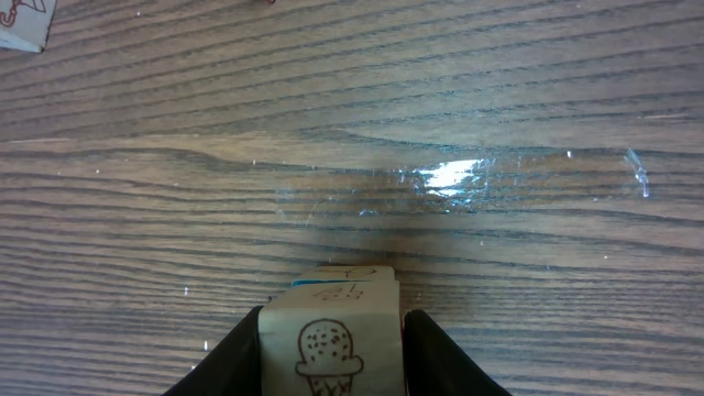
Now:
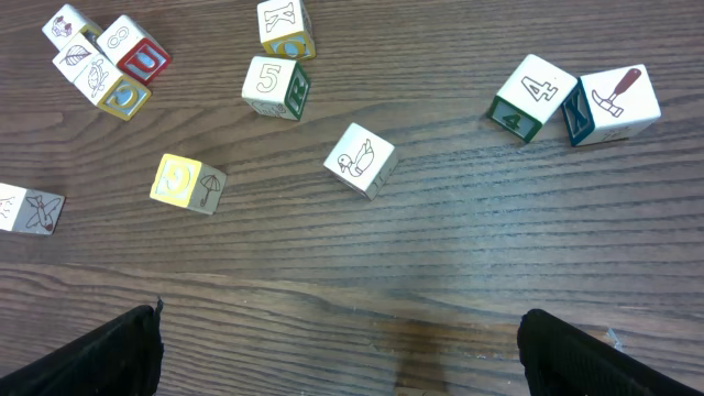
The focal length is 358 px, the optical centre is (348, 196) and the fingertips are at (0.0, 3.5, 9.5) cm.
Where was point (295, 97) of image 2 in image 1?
out of view
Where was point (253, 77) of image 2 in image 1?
out of view
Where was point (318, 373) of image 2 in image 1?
[206, 259]
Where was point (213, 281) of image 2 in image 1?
[50, 148]
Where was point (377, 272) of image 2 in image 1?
[285, 106]
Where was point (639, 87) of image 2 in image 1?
out of view
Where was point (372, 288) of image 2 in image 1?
[278, 130]
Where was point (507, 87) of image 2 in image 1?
out of view
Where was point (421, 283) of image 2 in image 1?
[350, 114]
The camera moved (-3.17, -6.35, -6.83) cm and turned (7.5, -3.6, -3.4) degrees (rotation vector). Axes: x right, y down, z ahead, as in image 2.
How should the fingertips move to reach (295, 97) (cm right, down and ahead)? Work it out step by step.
Match in image 1: out of view, so can't triangulate
Estimated depth ≈ 23.2 cm
Right of the camera = (x − centre x) × depth ÷ focal length = (295 − 348) × 23.2 ÷ 358 = -3.4 cm
Down from the camera = (y − centre y) × depth ÷ focal length = (97 − 196) × 23.2 ÷ 358 = -6.4 cm
Offset = (right, down, depth) − fingertips = (-3.4, -6.4, 23.2) − (0.0, 3.5, 9.5) = (-3.4, -9.9, 13.7) cm
Would the fingertips close on that exact spot? no
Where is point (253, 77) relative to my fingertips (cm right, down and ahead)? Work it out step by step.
Match in image 1: out of view, so can't triangulate
Estimated depth ≈ 22.5 cm
Right of the camera = (x − centre x) × depth ÷ focal length = (253 − 348) × 22.5 ÷ 358 = -6.0 cm
Down from the camera = (y − centre y) × depth ÷ focal length = (77 − 196) × 22.5 ÷ 358 = -7.5 cm
Offset = (right, down, depth) − fingertips = (-6.0, -7.5, 22.5) − (0.0, 3.5, 9.5) = (-6.0, -11.0, 13.0) cm
Would the fingertips close on that exact spot? no
